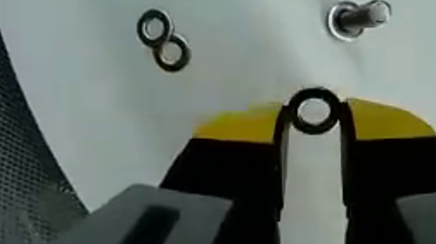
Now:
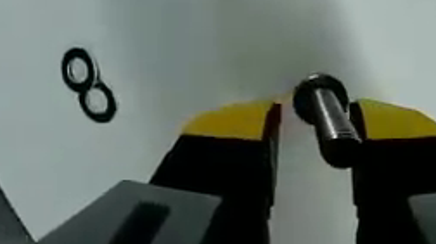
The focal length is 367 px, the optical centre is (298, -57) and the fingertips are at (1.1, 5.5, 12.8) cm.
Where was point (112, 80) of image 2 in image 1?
[186, 34]
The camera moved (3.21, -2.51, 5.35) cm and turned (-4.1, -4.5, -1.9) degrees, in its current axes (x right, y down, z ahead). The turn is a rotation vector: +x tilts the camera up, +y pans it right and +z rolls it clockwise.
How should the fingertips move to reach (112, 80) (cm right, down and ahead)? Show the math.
Match in image 1: (186, 34)
Lens distortion: too large to triangulate
Estimated depth ≈ 12.9 cm
Right of the camera ≈ -7.6 cm
Down from the camera ≈ 5.7 cm
From the fingertips = (right, down, depth) − fingertips = (-7.6, 5.7, 12.9) − (1.1, 5.5, 12.8) = (-8.7, 0.2, 0.1) cm
Would closing now pinch that exact spot? no
